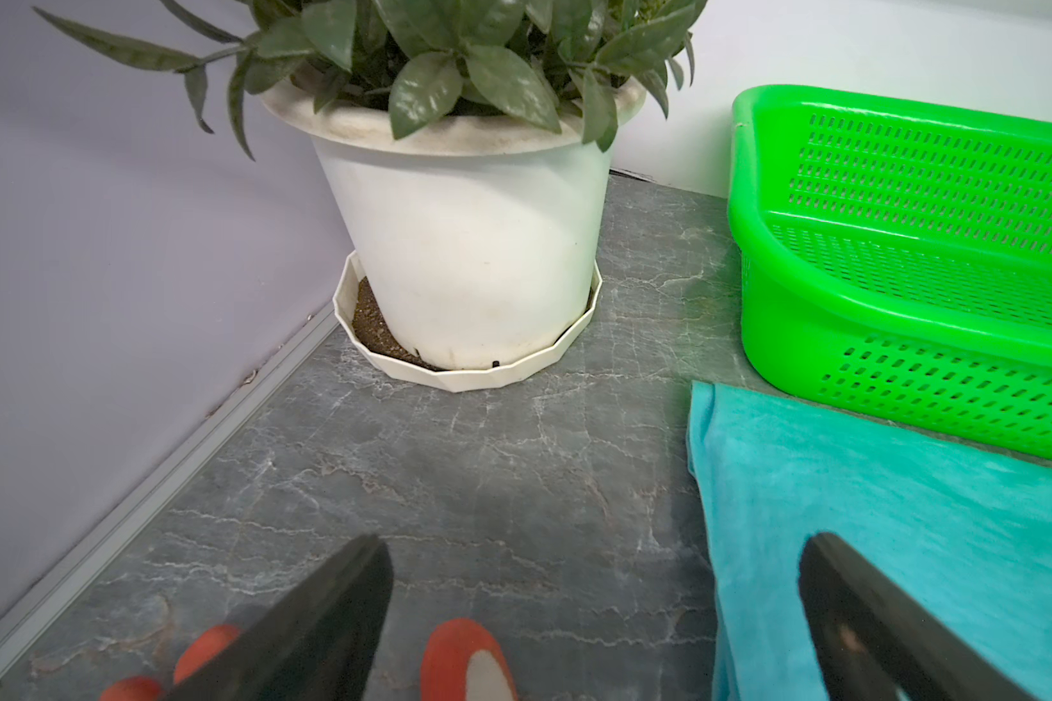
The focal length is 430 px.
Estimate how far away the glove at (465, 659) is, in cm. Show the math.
True span ≈ 2.8 cm
Edges: (423, 659), (504, 659)
Apparent span = 504 − 423 = 81 px
Depth = focal length × true span ÷ apparent span = 430 × 2.8 ÷ 81 = 14.9 cm
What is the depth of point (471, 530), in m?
0.193
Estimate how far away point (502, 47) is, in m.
0.110
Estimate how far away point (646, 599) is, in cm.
17.7
